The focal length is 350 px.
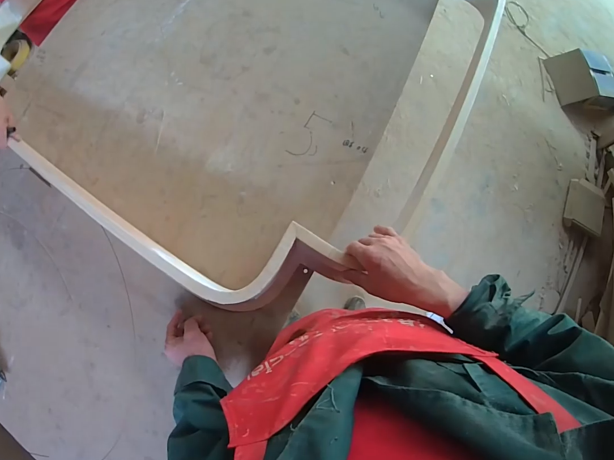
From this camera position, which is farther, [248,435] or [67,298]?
[67,298]

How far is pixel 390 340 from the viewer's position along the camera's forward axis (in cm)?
33.7

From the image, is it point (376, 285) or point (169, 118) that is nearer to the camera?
point (376, 285)

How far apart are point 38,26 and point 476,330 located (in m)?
1.67

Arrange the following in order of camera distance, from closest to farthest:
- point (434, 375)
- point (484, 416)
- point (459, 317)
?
1. point (484, 416)
2. point (434, 375)
3. point (459, 317)

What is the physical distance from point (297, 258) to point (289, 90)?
1.161ft

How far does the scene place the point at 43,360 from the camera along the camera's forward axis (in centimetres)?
57.4

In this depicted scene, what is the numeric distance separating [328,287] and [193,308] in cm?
85.0

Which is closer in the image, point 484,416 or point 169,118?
point 484,416

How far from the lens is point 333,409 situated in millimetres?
241

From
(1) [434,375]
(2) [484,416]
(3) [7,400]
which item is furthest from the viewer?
(3) [7,400]

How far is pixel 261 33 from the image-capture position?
73.3cm

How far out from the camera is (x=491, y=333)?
0.38m

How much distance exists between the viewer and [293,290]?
63.0cm

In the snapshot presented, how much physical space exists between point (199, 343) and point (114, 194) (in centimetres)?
36.8

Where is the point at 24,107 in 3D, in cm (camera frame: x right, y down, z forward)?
(-75.2, -34.2, 67.4)

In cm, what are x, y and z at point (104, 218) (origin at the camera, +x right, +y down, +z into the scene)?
(-34.1, -1.9, 52.0)

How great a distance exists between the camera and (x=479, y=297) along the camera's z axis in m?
0.41

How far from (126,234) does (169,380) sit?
0.979ft

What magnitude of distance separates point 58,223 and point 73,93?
344 mm

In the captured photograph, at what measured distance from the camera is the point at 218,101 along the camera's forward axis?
690 millimetres

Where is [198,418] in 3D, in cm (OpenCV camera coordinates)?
(-14.7, 27.4, 43.4)

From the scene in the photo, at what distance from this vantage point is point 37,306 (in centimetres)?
59.6
